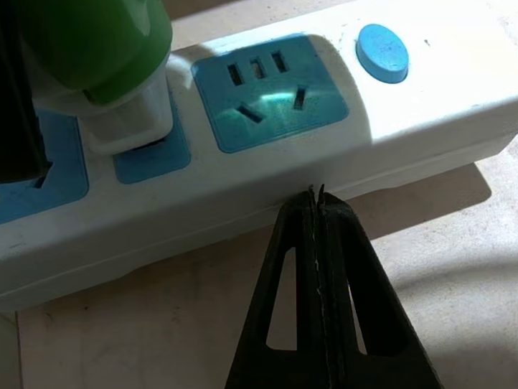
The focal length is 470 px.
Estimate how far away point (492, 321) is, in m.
0.168
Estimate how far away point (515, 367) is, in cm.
16.0
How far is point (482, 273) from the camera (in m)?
0.176
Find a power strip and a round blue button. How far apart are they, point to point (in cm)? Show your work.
Power strip: pixel (293, 123), depth ≈ 13.9 cm
Round blue button: pixel (379, 48), depth ≈ 14.7 cm
Difference across the image ≈ 3.8 cm
Depth difference = 14.7 - 13.9 = 0.8 cm
Total distance = sqrt(difference across the image^2 + depth difference^2) = sqrt(3.8^2 + 0.8^2) = 3.9 cm
